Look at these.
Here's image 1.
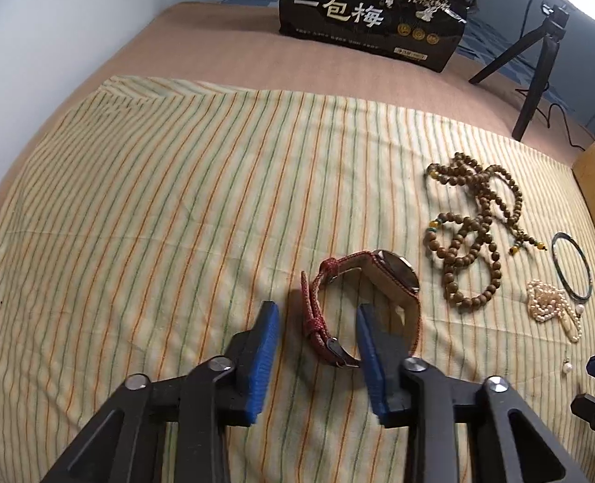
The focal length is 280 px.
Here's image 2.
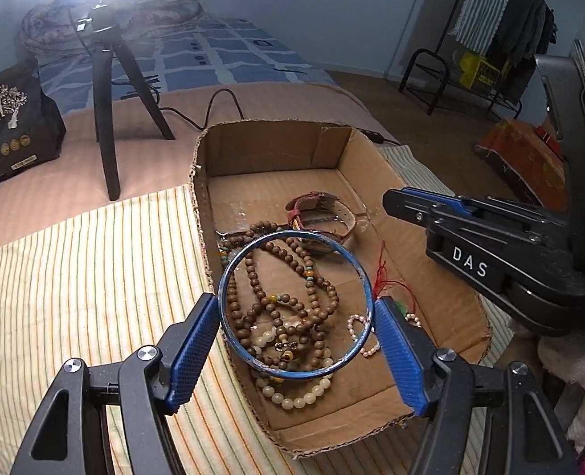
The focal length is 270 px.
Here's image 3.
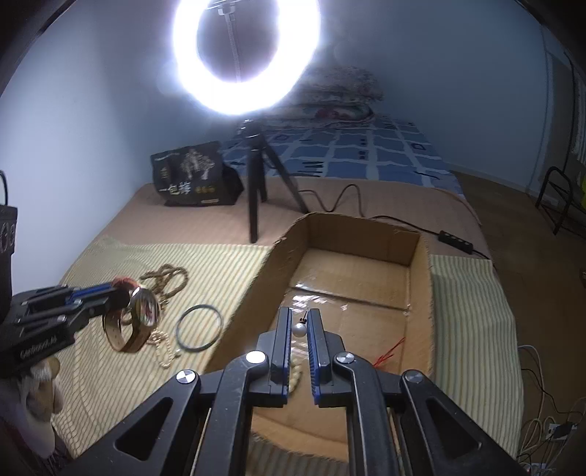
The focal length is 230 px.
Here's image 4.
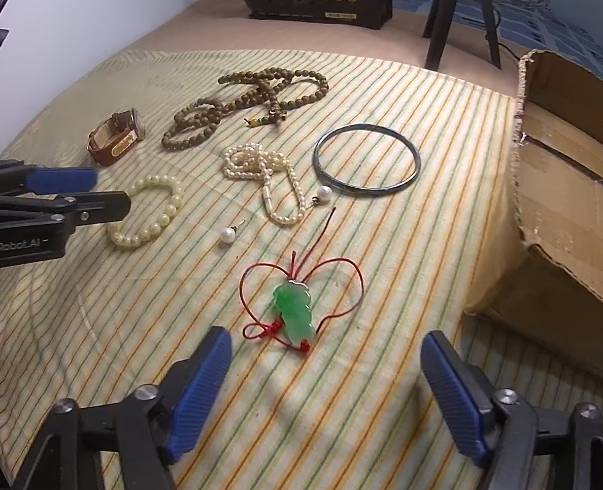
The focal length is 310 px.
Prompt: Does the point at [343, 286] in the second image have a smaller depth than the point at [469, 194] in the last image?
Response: no

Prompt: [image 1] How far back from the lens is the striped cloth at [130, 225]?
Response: 14.7 cm

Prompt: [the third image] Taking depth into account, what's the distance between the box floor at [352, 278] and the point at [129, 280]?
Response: 25.2 cm

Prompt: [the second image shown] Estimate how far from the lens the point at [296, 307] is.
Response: 19.5 cm

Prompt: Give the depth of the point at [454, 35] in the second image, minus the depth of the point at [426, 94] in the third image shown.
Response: 15.4 cm

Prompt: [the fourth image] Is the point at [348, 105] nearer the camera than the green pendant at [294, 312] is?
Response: no

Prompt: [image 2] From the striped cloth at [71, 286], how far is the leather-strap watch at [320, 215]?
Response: 24.3 cm

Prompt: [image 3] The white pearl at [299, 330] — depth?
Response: 12.5 cm

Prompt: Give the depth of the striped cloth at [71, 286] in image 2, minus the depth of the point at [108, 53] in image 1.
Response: -7.9 cm

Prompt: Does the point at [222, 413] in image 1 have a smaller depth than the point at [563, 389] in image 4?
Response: yes

